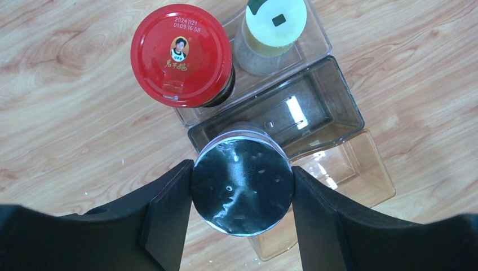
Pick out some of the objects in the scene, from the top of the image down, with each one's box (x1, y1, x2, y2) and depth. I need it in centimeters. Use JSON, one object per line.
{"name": "clear plastic bin", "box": [174, 0, 332, 128], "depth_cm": 28.9}
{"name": "jar with white lid", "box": [233, 0, 307, 76], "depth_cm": 18.2}
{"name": "jar with red lid", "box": [131, 4, 235, 108], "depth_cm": 15.3}
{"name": "clear plastic bin", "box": [188, 56, 364, 159], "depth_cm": 30.1}
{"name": "clear plastic bin", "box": [249, 130, 395, 261], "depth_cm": 31.4}

